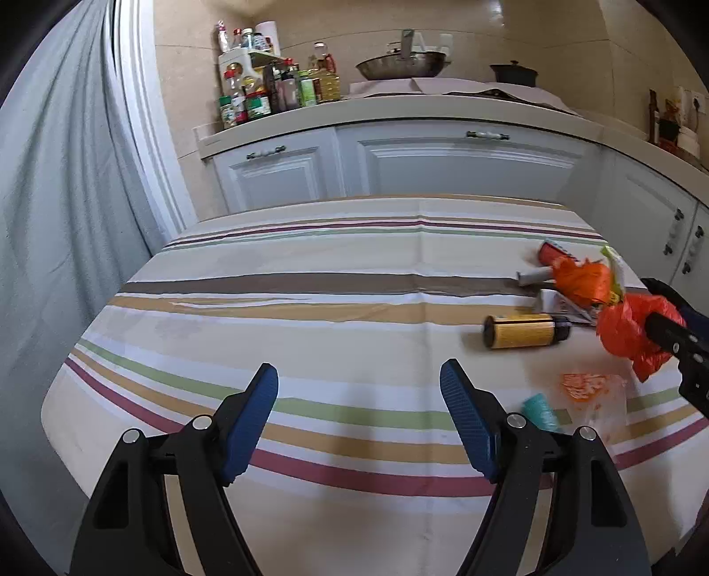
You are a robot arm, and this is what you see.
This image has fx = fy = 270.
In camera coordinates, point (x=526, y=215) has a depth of 35 cm.
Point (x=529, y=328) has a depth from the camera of 16 cm.
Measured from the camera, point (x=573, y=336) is 17 cm away.
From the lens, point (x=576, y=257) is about 25 cm away.
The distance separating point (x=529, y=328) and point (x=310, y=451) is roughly 16 cm.
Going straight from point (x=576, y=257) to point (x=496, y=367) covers 21 cm.
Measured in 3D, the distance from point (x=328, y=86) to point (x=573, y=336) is 103 cm.
